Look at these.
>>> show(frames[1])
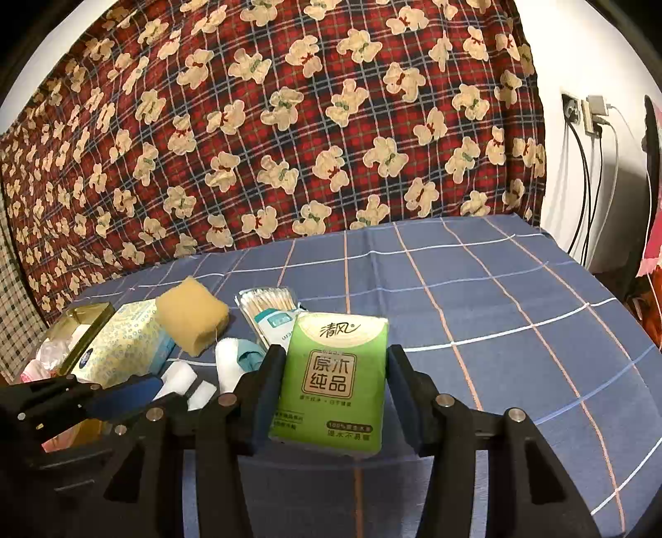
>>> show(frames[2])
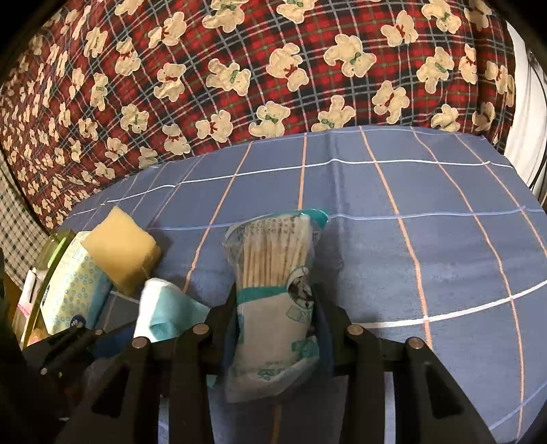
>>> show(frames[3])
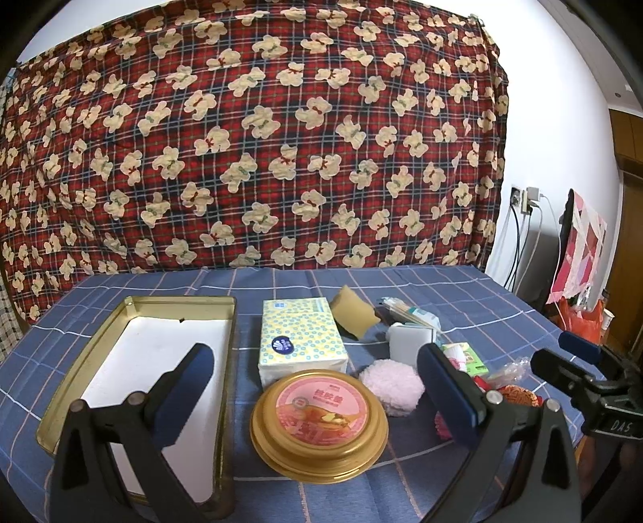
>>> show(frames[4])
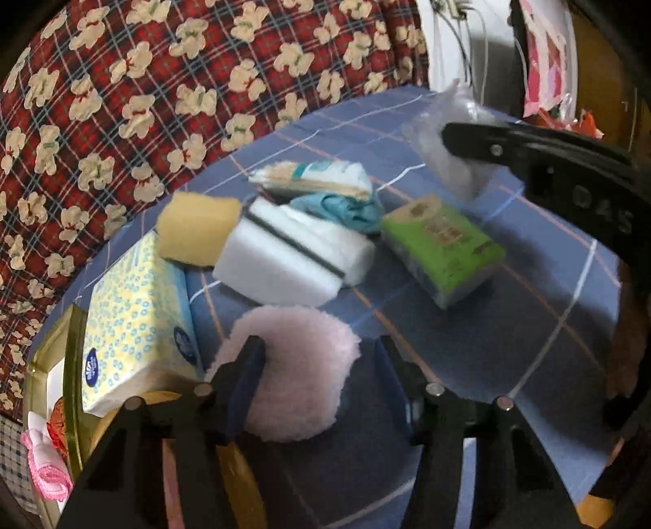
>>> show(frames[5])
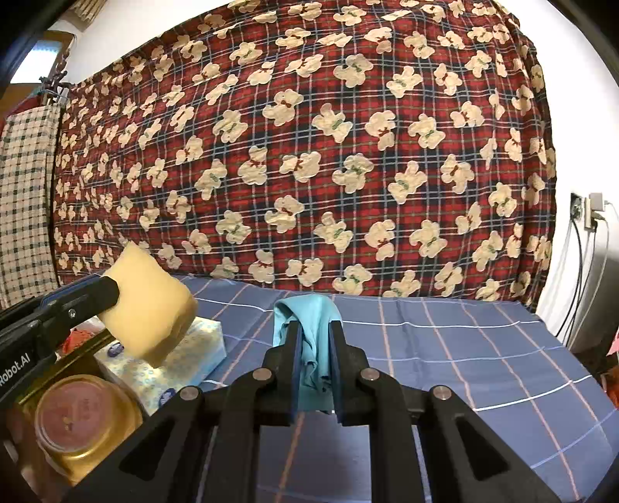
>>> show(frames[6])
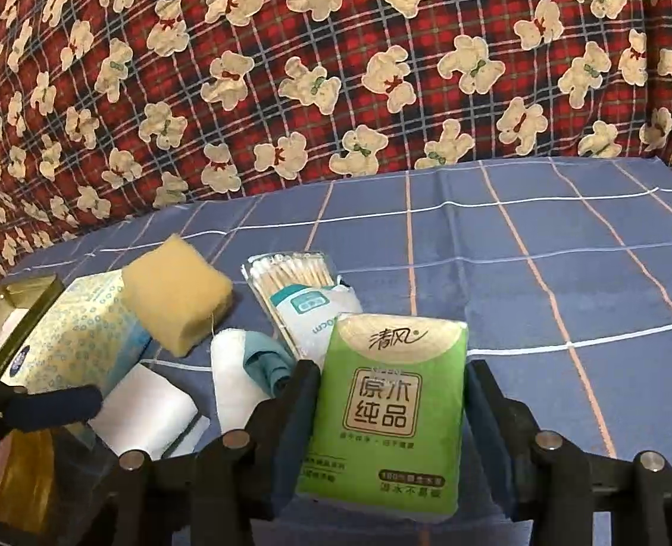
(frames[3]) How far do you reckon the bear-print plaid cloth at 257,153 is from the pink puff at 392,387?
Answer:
About 46.0 centimetres.
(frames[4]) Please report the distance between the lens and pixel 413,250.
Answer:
About 13.0 centimetres.
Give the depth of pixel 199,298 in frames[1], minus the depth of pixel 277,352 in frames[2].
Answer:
14.8 centimetres.
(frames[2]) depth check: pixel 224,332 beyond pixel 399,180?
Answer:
Nope.
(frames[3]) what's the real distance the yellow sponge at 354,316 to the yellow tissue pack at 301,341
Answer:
About 10.3 centimetres.
